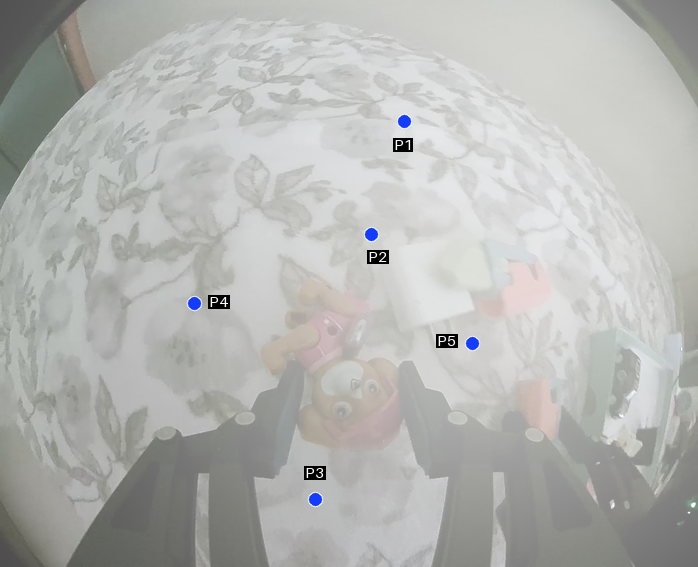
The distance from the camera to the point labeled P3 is 4.8 inches.
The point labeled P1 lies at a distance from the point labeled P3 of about 11.4 inches.
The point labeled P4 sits 5.5 inches from the camera.
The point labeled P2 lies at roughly 6.4 inches from the camera.
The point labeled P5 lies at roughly 6.1 inches from the camera.
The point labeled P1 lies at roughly 7.7 inches from the camera.
